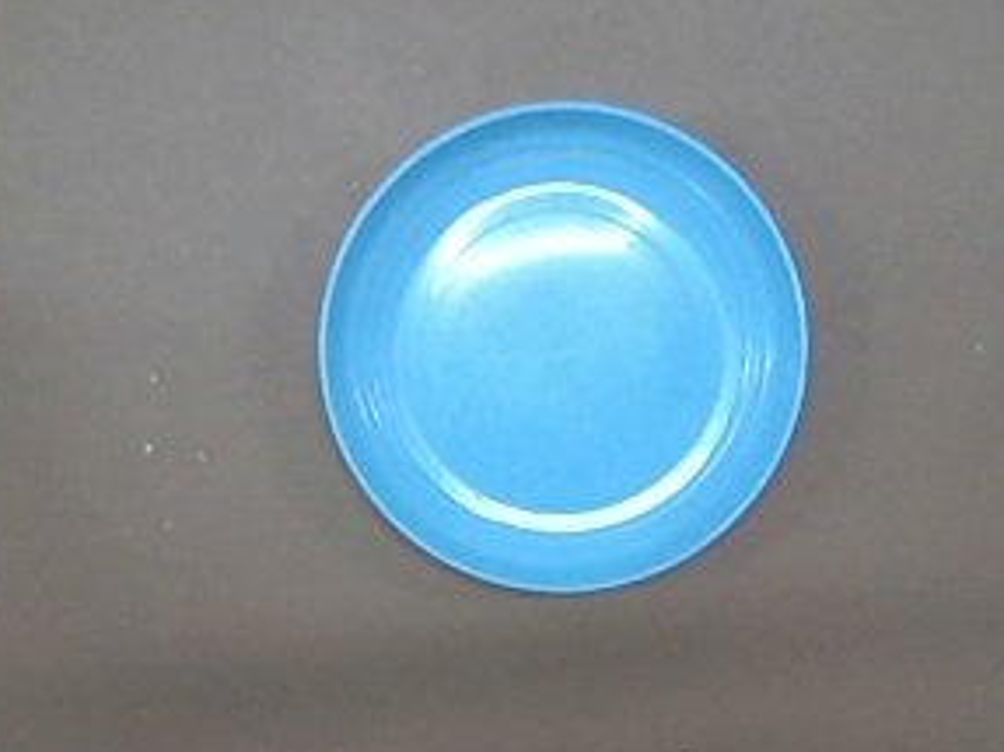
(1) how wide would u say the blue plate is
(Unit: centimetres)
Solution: ~19.9 cm
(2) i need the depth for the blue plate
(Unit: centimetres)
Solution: ~56.7 cm
